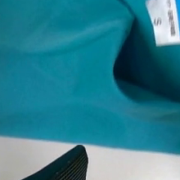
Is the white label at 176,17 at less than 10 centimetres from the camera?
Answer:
no
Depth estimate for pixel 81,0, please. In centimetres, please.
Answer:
18.7 centimetres from the camera.
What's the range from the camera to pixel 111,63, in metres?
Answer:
Approximately 0.180 metres.
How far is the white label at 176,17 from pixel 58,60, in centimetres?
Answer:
roughly 8.8 centimetres
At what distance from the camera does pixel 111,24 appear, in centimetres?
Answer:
17.8 centimetres from the camera.
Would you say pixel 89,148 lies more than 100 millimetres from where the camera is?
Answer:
yes
